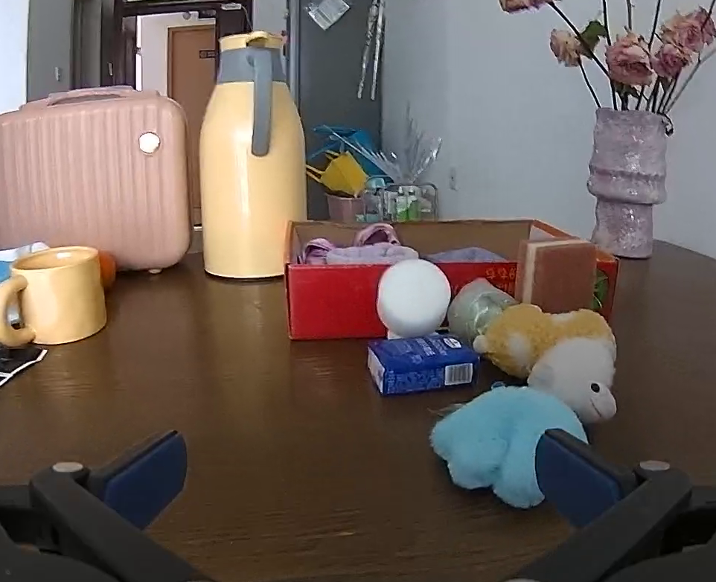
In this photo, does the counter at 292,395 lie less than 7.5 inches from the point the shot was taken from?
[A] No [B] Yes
A
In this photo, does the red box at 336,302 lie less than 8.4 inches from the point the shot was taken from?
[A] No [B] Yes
A
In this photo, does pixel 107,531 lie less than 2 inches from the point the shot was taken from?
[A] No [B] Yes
A
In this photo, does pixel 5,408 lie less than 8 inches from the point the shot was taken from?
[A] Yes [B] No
B
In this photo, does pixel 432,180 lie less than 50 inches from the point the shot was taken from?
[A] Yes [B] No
B
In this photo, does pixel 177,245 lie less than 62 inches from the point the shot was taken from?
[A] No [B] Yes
B
